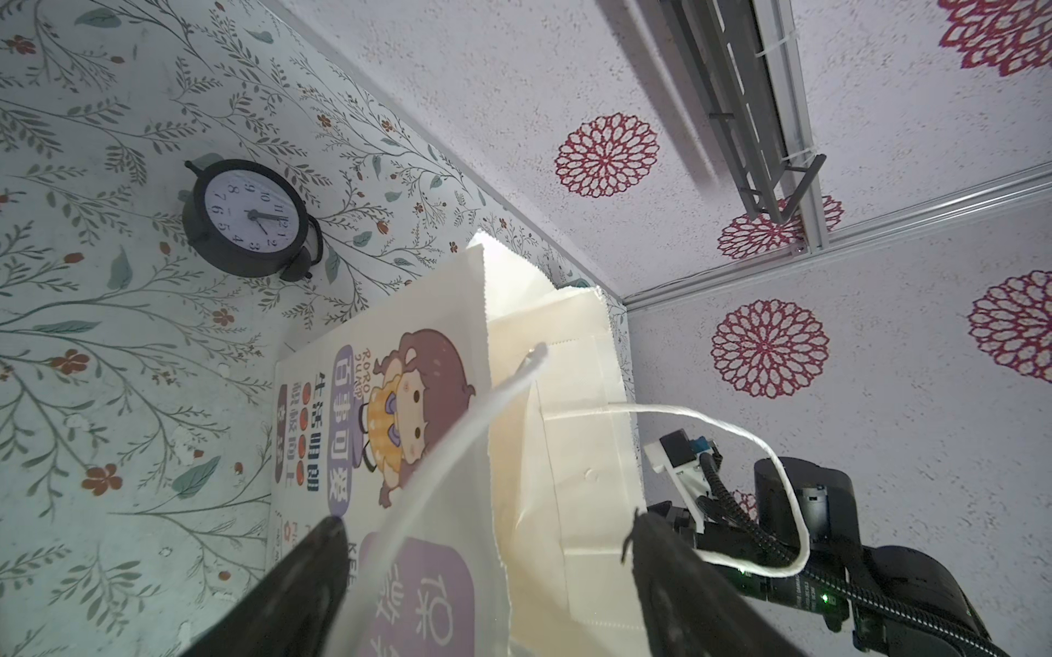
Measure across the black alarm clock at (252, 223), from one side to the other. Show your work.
Physical size ≈ 9.5 cm
Edges: (247, 276), (258, 163)
Apparent size = √((258 - 247)² + (276 - 163)²) = 114 px
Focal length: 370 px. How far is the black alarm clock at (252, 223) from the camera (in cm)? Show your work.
Distance = focal length × physical size / apparent size = 370 × 9.5 / 114 = 30.8 cm
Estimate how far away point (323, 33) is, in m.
0.47
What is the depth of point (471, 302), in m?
0.15
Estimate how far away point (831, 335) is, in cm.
72.5
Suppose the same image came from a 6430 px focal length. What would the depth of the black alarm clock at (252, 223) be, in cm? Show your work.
Distance = focal length × physical size / apparent size = 6430 × 9.5 / 114 = 535.8 cm
